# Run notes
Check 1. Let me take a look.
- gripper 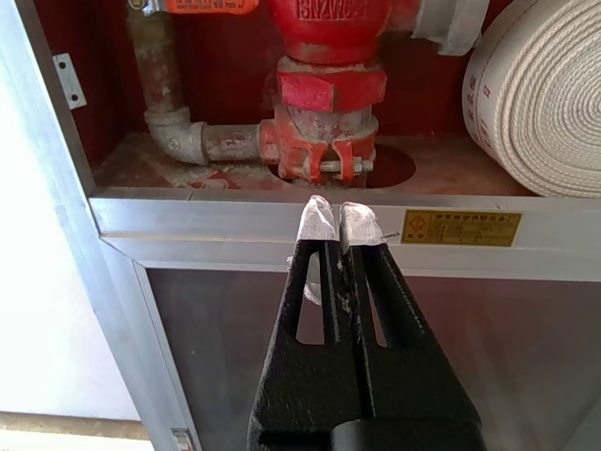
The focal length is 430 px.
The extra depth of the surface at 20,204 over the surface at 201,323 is 20.2 cm.
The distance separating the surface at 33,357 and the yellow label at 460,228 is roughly 91.7 cm.
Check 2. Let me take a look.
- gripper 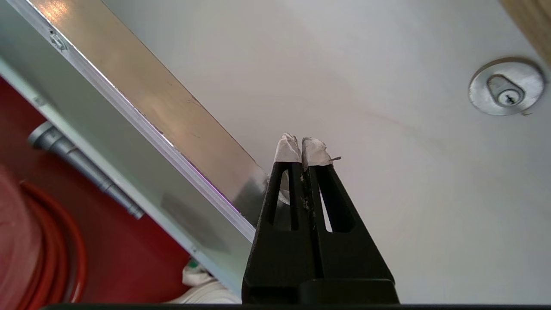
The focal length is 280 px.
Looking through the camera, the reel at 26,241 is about 49.8 cm away.
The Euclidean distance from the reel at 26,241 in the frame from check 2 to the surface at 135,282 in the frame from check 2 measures 27.3 cm.
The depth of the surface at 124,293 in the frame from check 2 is 67.4 cm.
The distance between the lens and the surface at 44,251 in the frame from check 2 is 52.8 cm.
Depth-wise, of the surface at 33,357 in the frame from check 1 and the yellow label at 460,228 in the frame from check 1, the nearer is the yellow label at 460,228 in the frame from check 1.
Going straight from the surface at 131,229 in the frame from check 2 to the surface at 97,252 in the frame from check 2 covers 9.1 cm.
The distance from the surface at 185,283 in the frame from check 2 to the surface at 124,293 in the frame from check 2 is 15.2 cm.
